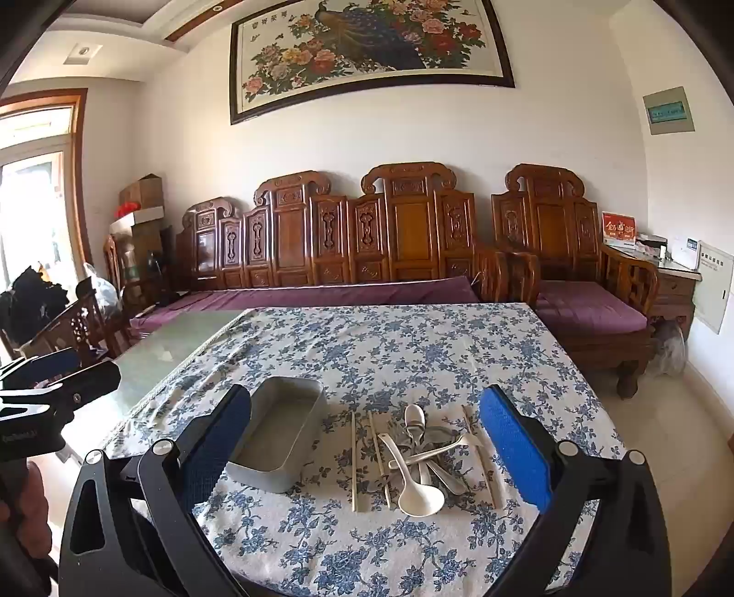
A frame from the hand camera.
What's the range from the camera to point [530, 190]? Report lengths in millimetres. Roughly 1269 millimetres.
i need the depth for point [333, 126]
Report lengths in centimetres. Roughly 141.0 centimetres.
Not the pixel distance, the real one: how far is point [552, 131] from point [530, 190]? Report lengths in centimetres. That's roughly 44.6 centimetres.
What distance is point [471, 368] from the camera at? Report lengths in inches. About 21.9 inches from the camera.
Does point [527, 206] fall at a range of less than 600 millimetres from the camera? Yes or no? No.
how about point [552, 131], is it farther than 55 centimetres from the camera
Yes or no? Yes.
